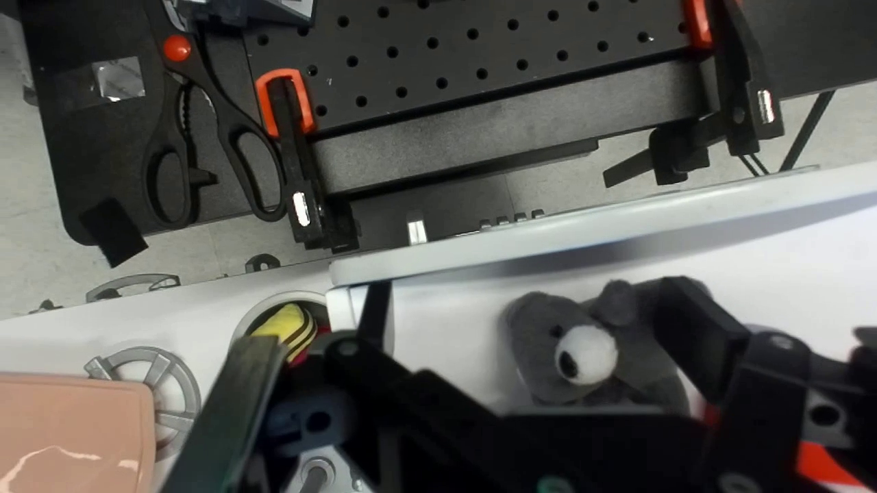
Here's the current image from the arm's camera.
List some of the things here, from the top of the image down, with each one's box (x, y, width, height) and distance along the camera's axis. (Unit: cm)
1. black scissors: [143, 0, 143, 229], 31.0 cm
2. black perforated metal plate: [245, 0, 444, 135], 30.7 cm
3. black orange clamp: [686, 0, 99, 156], 27.3 cm
4. black orange clamp: [256, 69, 103, 184], 27.6 cm
5. gray plush toy: [506, 281, 184, 133], 15.1 cm
6. yellow striped object: [251, 303, 66, 59], 56.2 cm

